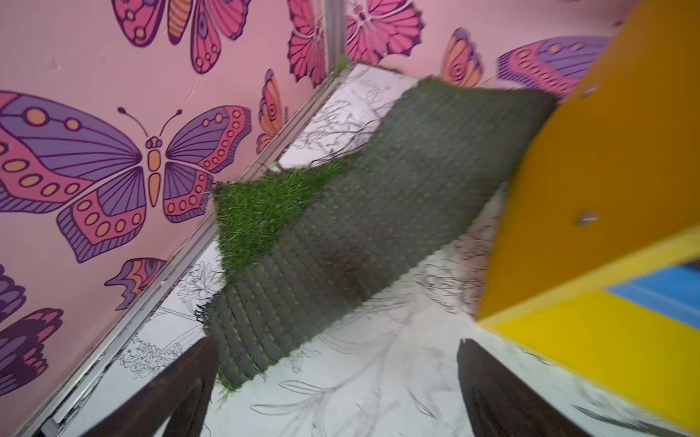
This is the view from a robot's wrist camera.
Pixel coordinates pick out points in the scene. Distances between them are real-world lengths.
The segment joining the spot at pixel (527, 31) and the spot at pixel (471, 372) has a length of 0.478 meters.
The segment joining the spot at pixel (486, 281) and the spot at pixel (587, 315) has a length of 0.087 meters.
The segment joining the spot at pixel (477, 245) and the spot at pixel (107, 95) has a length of 0.398 meters.
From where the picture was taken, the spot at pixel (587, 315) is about 0.233 meters away.
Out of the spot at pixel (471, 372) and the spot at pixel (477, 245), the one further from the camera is the spot at pixel (477, 245).
